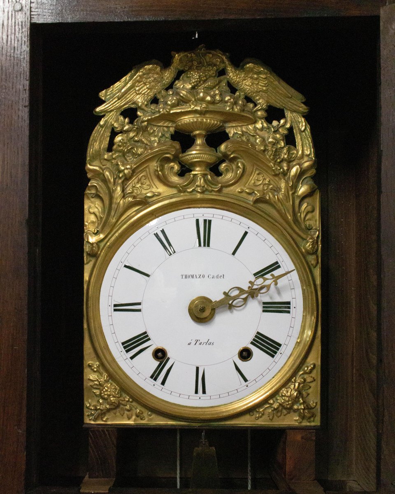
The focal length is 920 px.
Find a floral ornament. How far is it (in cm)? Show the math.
Pixel: (109, 398)
Endpoints: (88, 378), (144, 420)
Size in pixels = √((144 − 88)² + (420 − 378)²) = 70 px
Physical size ≈ 7.6 cm
Distance = focal length × physical size ÷ size in pixels = 920 × 7.6 ÷ 70 = 99.9 cm
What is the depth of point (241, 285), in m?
1.006
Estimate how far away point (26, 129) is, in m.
0.956
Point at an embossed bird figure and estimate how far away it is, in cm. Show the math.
Pixel: (138, 87)
Endpoints: (94, 112), (180, 54)
Size in pixels = √((180 − 94)² + (112 − 54)²) = 104 px
Physical size ≈ 11.8 cm
Distance = focal length × physical size ÷ size in pixels = 920 × 11.8 ÷ 104 = 104.4 cm
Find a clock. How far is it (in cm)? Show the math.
Pixel: (200, 254)
Endpoints: (200, 47), (206, 423)
Size in pixels = √((206 − 200)² + (423 − 47)²) = 376 px
Physical size ≈ 41.5 cm
Distance = focal length × physical size ÷ size in pixels = 920 × 41.5 ÷ 376 = 101.5 cm
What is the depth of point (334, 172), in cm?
115.0
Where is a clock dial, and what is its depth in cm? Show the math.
Pixel: (205, 276)
Endpoints: (99, 306), (303, 308)
Size in pixels = √((303 − 99)² + (308 − 306)²) = 204 px
Physical size ≈ 22.2 cm
Distance = focal length × physical size ÷ size in pixels = 920 × 22.2 ÷ 204 = 100.1 cm
